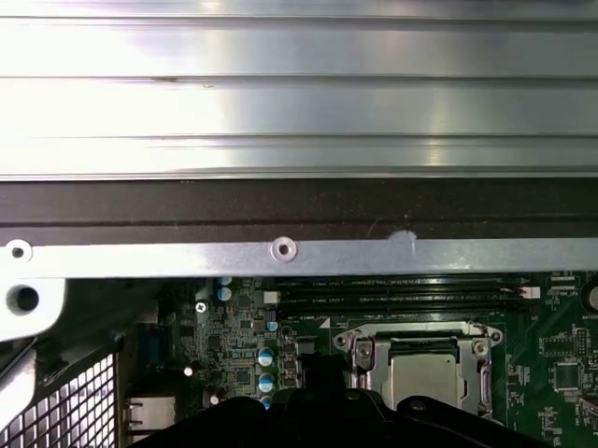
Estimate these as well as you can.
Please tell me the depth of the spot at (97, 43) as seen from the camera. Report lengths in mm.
About 236 millimeters from the camera.
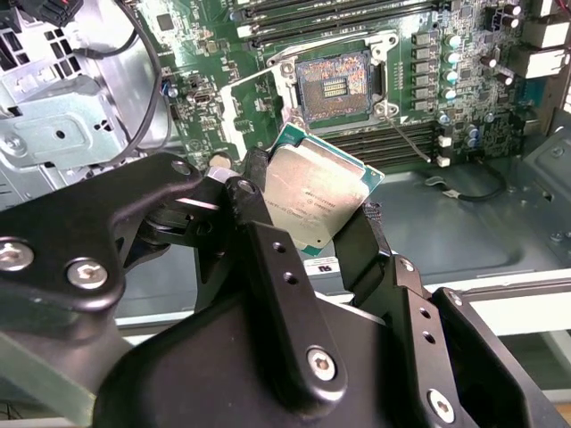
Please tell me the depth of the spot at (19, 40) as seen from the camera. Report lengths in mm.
About 233 millimeters from the camera.
